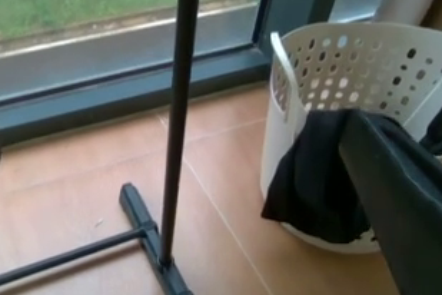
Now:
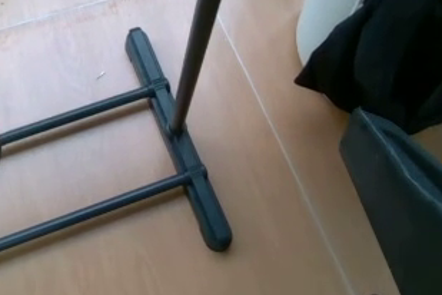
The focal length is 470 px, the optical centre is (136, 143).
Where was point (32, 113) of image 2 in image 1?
[39, 254]
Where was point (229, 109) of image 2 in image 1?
[210, 246]
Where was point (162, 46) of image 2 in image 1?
[150, 198]
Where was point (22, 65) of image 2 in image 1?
[32, 216]
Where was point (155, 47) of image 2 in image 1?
[144, 198]
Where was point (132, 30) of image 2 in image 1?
[124, 185]
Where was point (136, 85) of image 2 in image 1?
[129, 228]
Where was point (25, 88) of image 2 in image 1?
[33, 234]
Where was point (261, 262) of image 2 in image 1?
out of view
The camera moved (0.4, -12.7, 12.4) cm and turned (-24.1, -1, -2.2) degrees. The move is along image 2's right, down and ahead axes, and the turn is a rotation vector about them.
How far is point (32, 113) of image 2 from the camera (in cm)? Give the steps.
In image 1: (39, 254)
Lens distortion: small
With the camera's turn undone = (39, 254) rotated by (24.1, 1, 2.2) degrees = (48, 50)
Disparity in y = 50 - 113 = -63 px
Pixels from centre = 50 - 143 = -93 px
Depth = (focal length · move down - pixels from centre · move ahead) / disparity = (470 · (-12.7) - (-93) · 12.4) / (-63) = (-5969 - (-1153.2)) / (-63) = -4815.8 / (-63) = 76.4 cm
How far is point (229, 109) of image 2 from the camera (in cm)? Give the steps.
In image 1: (210, 246)
Lens distortion: small
With the camera's turn undone = (210, 246) rotated by (24.1, 1, 2.2) degrees = (218, 48)
Disparity in y = 48 - 109 = -61 px
Pixels from centre = 48 - 143 = -95 px
Depth = (focal length · move down - pixels from centre · move ahead) / disparity = (470 · (-12.7) - (-95) · 12.4) / (-61) = (-5969 - (-1178)) / (-61) = -4791 / (-61) = 78.5 cm
